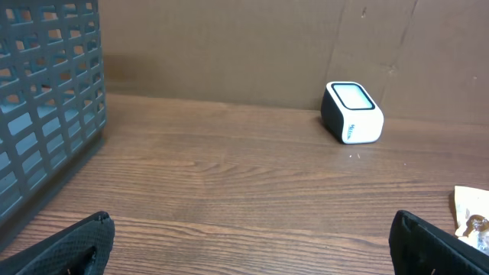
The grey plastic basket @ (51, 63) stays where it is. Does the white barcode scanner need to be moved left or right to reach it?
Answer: Left
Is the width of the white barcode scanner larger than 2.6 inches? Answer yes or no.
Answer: Yes
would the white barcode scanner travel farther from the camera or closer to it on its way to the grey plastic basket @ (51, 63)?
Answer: Closer
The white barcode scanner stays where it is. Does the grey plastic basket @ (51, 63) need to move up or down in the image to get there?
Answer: Down
